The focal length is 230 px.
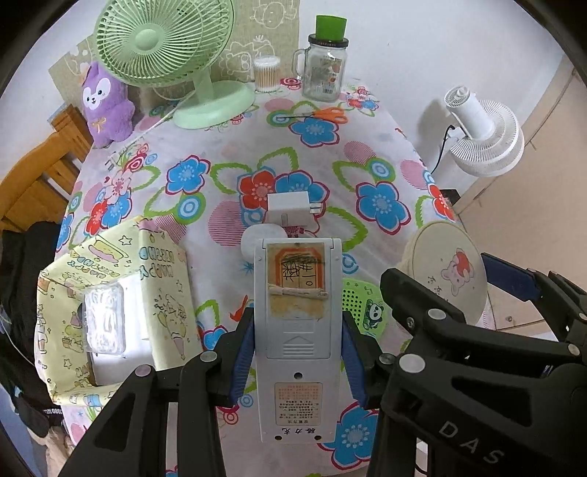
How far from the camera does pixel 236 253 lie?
0.26 m

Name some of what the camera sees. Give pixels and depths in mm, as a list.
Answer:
- grey remote (297,330): 104 mm
- floral tablecloth (330,173): 302 mm
- yellow cartoon-print box (164,306): 156 mm

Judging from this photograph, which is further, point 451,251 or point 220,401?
point 451,251

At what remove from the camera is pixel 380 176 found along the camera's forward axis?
0.30 meters

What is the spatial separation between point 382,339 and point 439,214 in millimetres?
206

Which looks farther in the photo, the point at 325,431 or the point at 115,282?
the point at 115,282

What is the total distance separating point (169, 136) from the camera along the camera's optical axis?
0.33m

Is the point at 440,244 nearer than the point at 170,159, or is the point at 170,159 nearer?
the point at 440,244

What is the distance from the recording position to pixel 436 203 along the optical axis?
0.966ft

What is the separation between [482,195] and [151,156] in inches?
57.21

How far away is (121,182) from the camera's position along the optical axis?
29.4cm

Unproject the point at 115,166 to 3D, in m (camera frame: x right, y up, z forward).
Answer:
(-0.354, 0.177, 0.311)

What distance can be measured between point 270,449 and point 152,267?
0.724ft

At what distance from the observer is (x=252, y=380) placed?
0.677 feet

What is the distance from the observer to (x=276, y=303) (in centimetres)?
10.5

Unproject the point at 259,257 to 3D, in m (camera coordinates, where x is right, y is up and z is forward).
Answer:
(-0.018, -0.001, 0.108)

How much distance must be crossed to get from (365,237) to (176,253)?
0.22 m

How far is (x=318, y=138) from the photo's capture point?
32.8 cm
